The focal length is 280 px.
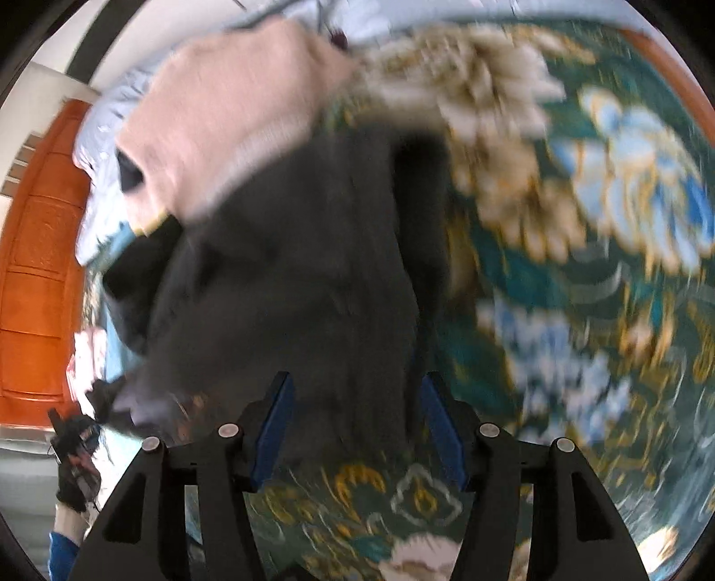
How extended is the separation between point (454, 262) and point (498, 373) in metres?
0.084

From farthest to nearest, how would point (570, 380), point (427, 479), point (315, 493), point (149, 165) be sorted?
point (149, 165) → point (315, 493) → point (427, 479) → point (570, 380)

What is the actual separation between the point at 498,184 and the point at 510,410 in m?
0.166

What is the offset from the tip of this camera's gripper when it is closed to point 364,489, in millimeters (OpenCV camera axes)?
(6, 113, 59)

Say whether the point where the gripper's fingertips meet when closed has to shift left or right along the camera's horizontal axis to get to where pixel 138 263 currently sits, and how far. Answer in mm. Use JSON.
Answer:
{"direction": "left", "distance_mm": 288}

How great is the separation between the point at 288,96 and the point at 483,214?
0.800 ft

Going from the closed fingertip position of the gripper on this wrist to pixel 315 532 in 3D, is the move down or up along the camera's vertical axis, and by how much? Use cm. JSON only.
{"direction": "down", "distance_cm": 18.6}

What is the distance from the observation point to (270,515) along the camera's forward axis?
0.226 m

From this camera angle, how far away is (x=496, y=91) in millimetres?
181

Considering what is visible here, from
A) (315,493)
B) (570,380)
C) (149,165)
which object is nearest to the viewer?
(570,380)

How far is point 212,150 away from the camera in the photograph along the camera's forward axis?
0.279 m

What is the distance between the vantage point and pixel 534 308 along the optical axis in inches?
6.21

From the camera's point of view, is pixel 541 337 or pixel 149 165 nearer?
pixel 541 337

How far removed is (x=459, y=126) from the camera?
196mm

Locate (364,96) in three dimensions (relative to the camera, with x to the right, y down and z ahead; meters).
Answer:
(0.010, -0.239, 0.245)

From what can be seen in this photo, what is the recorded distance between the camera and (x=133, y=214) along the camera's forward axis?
381 mm

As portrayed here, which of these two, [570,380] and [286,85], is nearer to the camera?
[570,380]

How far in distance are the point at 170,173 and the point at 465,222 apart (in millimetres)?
402

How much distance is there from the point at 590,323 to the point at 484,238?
10.0 cm

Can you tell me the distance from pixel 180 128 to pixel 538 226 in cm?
43.7

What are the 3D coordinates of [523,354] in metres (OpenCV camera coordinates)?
(0.111, 0.032, 0.156)

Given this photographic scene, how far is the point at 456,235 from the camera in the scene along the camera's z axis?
0.619ft

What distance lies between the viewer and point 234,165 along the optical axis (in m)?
0.257

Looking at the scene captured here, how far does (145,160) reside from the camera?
0.900ft

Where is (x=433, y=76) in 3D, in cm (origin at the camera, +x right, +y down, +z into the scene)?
(8.5, -25.3, 21.3)

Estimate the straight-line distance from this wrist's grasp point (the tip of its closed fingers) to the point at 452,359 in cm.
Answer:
8.0

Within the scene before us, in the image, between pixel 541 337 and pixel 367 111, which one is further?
pixel 367 111
